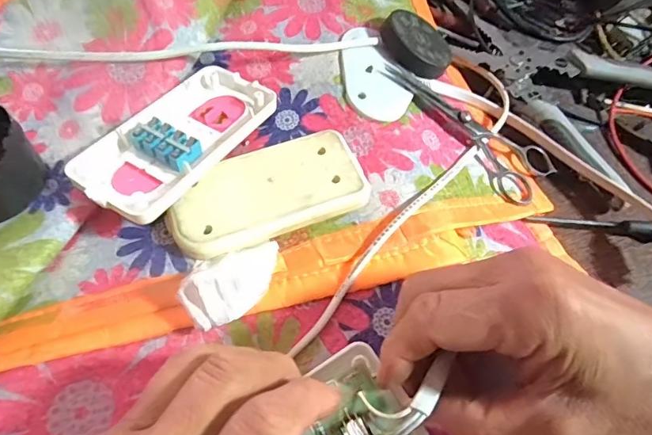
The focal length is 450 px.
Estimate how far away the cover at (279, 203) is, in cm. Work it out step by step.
Edge pixels: (166, 227), (359, 162)
True size ~ 12.0 cm
Size in pixels = sqrt((359 - 166)**2 + (227 - 162)**2) = 204 px
Distance from the camera = focal length * true size / size in pixels = 450 * 12.0 / 204 = 26.5 cm
